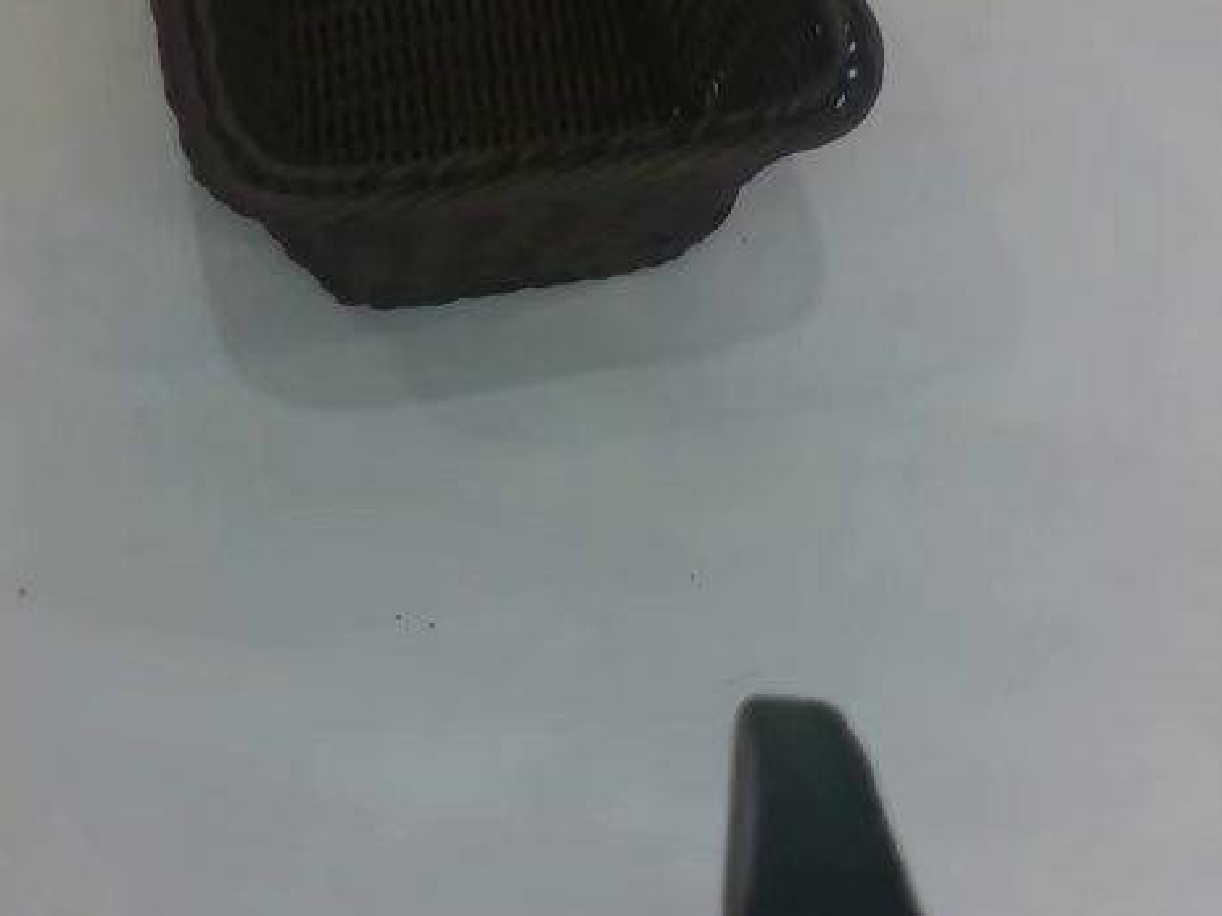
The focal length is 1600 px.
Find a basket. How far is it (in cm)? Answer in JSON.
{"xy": [489, 32], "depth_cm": 56.4}
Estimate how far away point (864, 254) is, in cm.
53.1
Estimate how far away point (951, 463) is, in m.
0.49
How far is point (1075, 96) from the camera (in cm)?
57.3
